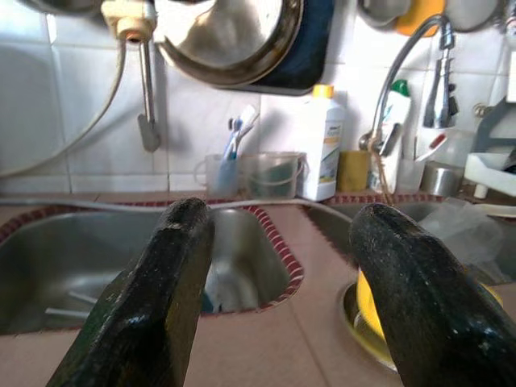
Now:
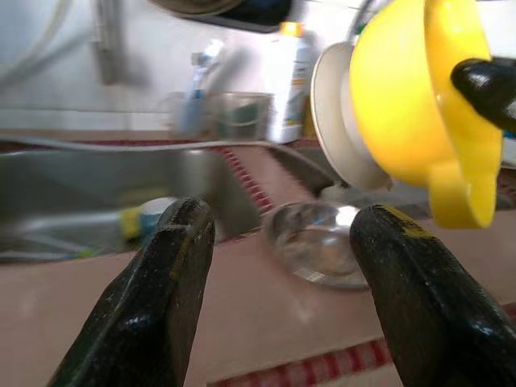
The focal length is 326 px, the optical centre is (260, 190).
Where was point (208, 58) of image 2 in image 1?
[241, 122]
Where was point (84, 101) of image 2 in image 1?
[130, 166]
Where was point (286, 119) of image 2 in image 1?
[321, 177]
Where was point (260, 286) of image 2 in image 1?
[279, 364]
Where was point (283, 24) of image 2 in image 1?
[314, 87]
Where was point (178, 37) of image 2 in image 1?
[215, 105]
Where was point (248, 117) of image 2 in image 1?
[282, 176]
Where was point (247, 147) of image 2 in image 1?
[281, 206]
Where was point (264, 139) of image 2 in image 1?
[300, 196]
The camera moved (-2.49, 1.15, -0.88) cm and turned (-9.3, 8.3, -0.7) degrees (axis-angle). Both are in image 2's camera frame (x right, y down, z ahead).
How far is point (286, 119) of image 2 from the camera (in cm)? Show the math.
Same point in image 1: (321, 177)
Lens distortion: small
Corrected for the turn = (321, 177) rotated by (9.3, -8.3, 0.7) degrees = (274, 124)
Shift in x = 274 − 286 = -12 px
Pixels from centre = 274 − 260 = 14 px
Depth = (focal length × move right − pixels from centre × move ahead) ÷ shift = (326 × (-2.49) − 14 × (-0.88)) ÷ (-12) = (-811.74 − (-12.32)) ÷ (-12) = -799.42 ÷ (-12) = 66.6 cm
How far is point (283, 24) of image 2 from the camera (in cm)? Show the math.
Same point in image 1: (314, 87)
Lens distortion: small
Corrected for the turn = (314, 87) rotated by (9.3, -8.3, 0.7) degrees = (270, 27)
Shift in x = 270 − 283 = -13 px
Pixels from centre = 270 − 260 = 10 px
Depth = (focal length × move right − pixels from centre × move ahead) ÷ shift = (326 × (-2.49) − 10 × (-0.88)) ÷ (-13) = (-811.74 − (-8.8)) ÷ (-13) = -802.94 ÷ (-13) = 61.8 cm
